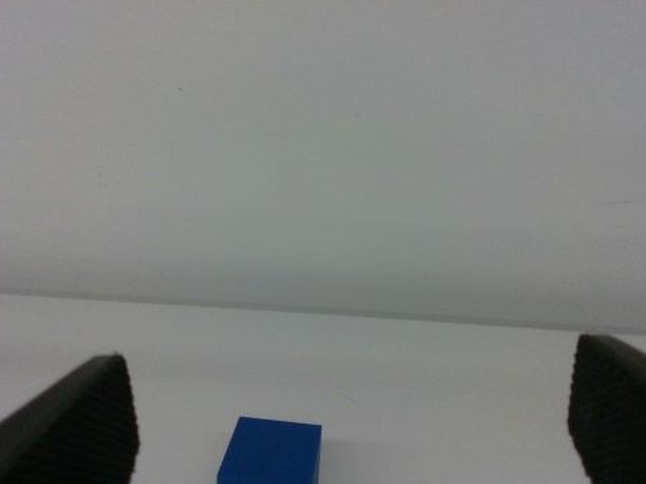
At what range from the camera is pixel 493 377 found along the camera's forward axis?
0.522m

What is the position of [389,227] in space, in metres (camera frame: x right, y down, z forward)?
(0.069, -0.015, 0.627)

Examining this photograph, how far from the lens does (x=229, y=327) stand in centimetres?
57.7

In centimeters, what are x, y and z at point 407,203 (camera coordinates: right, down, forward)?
(8.6, -3.9, 61.8)

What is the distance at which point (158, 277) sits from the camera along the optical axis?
650 mm

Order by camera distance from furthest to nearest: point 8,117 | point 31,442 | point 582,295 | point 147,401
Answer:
point 582,295 → point 8,117 → point 147,401 → point 31,442

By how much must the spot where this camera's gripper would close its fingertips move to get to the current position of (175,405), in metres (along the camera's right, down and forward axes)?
(-0.118, 0.090, 0.338)

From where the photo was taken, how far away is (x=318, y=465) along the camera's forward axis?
1.309ft

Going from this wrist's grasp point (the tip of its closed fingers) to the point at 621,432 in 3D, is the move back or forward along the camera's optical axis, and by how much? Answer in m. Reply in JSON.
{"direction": "back", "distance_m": 0.021}

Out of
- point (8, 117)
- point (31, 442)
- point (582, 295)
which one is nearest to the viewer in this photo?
point (31, 442)

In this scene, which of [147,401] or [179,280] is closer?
[147,401]

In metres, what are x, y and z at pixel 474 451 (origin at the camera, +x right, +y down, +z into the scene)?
(0.108, 0.149, 0.433)

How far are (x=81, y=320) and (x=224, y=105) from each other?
243 mm

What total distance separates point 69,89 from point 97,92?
2.6 centimetres

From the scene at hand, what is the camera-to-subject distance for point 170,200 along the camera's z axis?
0.618 metres

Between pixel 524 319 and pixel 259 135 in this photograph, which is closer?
pixel 259 135

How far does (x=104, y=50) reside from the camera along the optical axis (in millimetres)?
564

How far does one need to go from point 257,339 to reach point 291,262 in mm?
112

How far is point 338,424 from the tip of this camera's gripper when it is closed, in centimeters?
34.6

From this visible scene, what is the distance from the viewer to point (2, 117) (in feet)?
1.931

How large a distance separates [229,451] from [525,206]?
1.300 ft

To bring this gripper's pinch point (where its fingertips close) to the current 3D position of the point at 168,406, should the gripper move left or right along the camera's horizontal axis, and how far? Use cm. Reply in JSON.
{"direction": "left", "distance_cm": 12.2}

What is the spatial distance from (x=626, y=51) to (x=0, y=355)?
609 mm

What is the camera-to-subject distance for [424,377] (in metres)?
0.516

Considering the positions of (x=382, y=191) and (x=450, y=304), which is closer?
(x=382, y=191)

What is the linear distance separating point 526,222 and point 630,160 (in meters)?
0.113

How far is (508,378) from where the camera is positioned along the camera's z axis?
1.712 feet
